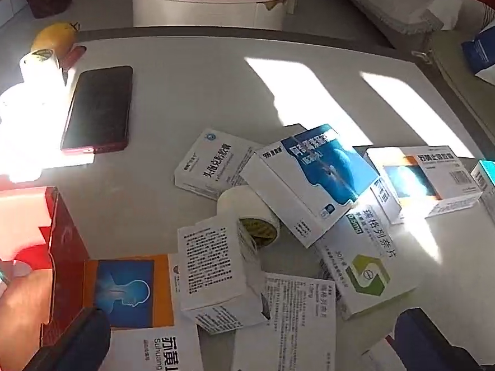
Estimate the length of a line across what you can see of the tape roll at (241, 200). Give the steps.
True size ≈ 5.3 cm
Edges: (223, 192), (278, 237)
Apparent size = √((278 - 223)² + (237 - 192)²) = 71 px
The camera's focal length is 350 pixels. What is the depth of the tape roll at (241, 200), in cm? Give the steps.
Distance = focal length · true size / apparent size = 350 · 5.3 / 71 = 26.1 cm
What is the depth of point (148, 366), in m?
0.190
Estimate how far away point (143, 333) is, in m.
0.202
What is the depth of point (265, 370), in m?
0.208
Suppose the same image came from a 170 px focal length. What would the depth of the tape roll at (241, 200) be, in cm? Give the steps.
Distance = focal length · true size / apparent size = 170 · 5.3 / 71 = 12.7 cm
